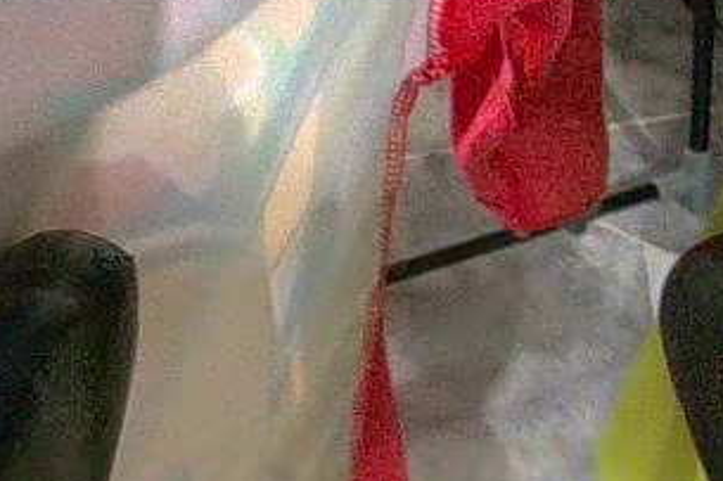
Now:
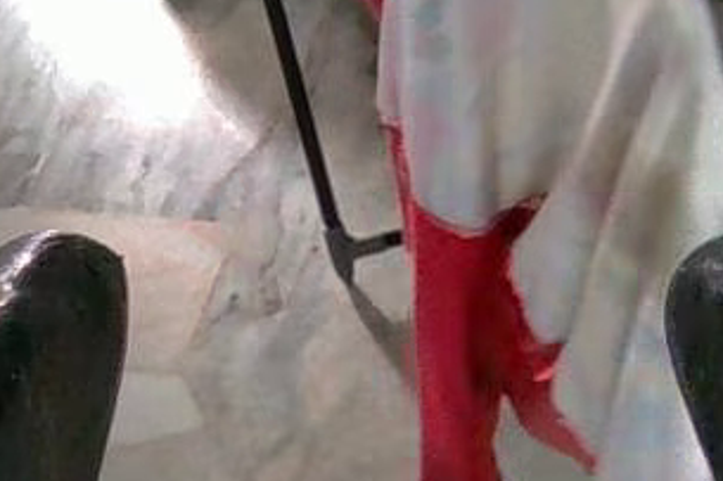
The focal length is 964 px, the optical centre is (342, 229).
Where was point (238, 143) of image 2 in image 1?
hidden
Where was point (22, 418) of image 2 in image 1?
on the gripper
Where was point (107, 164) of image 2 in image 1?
out of view
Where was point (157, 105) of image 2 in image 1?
out of view
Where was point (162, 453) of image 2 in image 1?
out of view
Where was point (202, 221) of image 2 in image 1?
out of view
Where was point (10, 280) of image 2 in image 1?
on the gripper
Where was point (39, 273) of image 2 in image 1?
on the gripper
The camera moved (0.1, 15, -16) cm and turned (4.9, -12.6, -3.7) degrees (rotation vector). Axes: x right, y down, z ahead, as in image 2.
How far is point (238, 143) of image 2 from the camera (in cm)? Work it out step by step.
In image 1: hidden, so can't triangulate
Depth by eye: about 117.7 cm
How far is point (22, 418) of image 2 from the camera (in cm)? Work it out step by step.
In image 1: it moves with the camera, so can't triangulate
Depth by eye: about 7.1 cm
